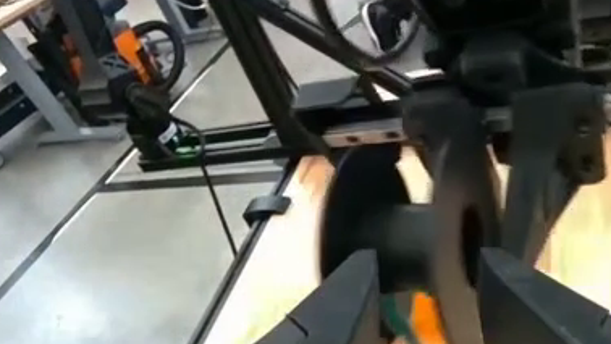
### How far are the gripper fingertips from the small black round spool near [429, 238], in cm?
about 3 cm

